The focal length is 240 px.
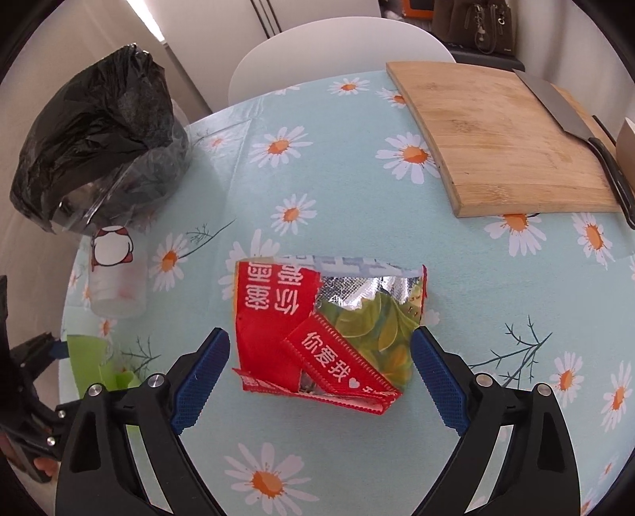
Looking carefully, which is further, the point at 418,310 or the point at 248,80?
the point at 248,80

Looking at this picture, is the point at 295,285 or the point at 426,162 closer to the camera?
the point at 295,285

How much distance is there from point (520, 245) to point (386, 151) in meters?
0.135

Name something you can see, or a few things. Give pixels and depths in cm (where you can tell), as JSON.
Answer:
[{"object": "torn red snack wrapper", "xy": [318, 330], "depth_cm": 11.9}, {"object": "white chair", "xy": [337, 52]}, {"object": "cleaver", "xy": [576, 123]}, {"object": "round table", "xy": [318, 167], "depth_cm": 20.2}, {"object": "wooden cutting board", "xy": [504, 135], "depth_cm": 14.9}]

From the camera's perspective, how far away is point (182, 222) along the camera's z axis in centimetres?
22.4

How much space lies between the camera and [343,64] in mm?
294

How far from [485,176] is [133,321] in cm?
34.1

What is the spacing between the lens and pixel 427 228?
156 millimetres

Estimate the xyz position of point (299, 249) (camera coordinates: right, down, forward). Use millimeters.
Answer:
(-13, -10, 175)

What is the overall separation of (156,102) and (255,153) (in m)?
0.126

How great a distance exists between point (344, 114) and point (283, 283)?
0.204 meters

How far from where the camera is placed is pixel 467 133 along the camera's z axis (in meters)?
0.159

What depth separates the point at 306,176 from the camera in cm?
20.1

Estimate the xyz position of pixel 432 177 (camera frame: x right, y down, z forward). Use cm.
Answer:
(9.2, -6.8, 17.0)

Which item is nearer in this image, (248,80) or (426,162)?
(426,162)

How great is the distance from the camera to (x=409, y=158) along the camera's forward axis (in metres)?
0.182

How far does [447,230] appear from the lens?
5.98 inches

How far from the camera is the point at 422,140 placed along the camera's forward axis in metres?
0.187
